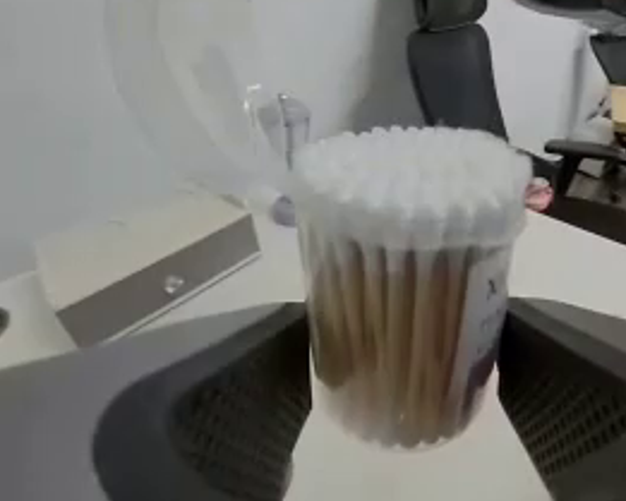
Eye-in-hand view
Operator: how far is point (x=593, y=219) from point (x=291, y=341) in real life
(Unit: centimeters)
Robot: 116.6 cm
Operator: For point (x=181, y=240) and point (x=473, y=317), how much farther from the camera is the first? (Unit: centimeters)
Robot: 35.3 cm
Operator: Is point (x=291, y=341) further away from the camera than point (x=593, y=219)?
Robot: no
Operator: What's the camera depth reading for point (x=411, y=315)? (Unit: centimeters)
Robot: 7.6 cm
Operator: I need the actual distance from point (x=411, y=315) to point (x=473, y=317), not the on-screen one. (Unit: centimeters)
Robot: 1.4 cm
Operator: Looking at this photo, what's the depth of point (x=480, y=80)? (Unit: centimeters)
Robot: 84.1 cm
